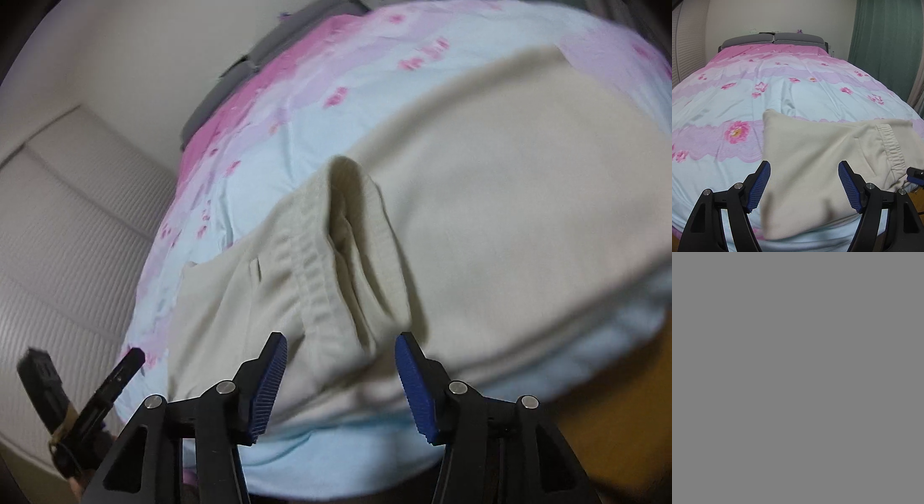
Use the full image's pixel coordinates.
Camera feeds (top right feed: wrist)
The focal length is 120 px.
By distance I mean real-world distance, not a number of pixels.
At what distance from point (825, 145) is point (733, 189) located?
0.182m

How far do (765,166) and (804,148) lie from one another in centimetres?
11.7

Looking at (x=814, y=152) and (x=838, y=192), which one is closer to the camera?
(x=838, y=192)

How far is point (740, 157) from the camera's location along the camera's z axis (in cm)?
22.7

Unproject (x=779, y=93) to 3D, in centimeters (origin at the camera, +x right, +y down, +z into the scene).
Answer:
(-6.3, -10.9, 38.7)

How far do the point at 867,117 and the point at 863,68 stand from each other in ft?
6.248

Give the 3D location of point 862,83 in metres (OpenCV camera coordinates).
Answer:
(0.387, -0.262, 0.616)

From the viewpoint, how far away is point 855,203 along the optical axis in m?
0.063

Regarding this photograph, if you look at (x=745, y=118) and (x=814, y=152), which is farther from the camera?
(x=745, y=118)

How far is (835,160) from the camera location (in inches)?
8.02

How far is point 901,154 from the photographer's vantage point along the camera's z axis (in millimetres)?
195

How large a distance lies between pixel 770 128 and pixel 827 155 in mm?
122

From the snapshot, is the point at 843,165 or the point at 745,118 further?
the point at 745,118

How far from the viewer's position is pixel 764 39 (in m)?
1.491

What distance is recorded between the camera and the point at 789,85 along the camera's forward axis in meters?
0.409

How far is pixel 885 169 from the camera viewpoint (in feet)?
0.595

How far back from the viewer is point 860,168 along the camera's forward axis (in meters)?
0.192
